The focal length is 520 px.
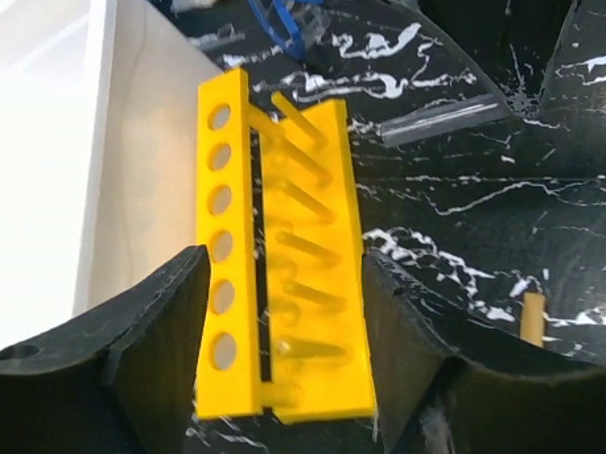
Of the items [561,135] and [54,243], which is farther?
[54,243]

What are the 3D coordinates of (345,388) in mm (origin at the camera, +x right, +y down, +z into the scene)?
(26, 102, 333)

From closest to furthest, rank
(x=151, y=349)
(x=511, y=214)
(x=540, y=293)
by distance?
1. (x=151, y=349)
2. (x=540, y=293)
3. (x=511, y=214)

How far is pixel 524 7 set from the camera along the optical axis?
7.51 inches

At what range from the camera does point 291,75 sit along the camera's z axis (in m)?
0.456

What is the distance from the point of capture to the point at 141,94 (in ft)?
1.118

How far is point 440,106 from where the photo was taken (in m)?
0.351

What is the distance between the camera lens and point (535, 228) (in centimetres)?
31.3

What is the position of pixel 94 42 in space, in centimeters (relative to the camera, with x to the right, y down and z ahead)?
(-12.7, -11.2, 30.3)

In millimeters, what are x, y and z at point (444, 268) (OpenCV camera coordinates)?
(91, 26, 336)

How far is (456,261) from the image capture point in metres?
0.334

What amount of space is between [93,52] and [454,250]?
25.7 centimetres

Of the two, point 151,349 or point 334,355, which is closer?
point 151,349

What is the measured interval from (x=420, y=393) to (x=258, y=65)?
436 millimetres

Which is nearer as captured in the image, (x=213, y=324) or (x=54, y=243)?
(x=213, y=324)

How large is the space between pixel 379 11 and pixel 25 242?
1.223 feet

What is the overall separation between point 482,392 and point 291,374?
306 millimetres

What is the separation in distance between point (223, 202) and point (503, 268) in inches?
7.09

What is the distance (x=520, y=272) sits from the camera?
1.021 ft

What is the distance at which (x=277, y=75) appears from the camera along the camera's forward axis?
46.4cm

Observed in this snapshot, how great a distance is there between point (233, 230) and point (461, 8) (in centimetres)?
18.3

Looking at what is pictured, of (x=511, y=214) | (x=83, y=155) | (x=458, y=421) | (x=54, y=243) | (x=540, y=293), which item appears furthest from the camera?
(x=54, y=243)

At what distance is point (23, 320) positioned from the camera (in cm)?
43.8
